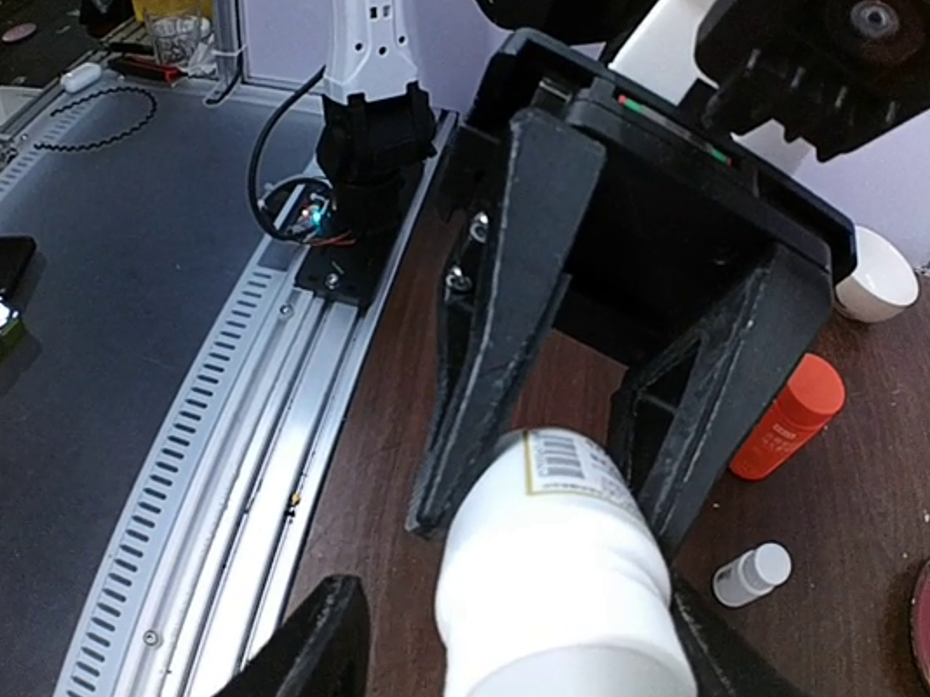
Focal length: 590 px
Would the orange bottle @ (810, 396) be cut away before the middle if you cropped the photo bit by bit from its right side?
yes

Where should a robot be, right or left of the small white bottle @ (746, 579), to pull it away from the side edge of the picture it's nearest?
left

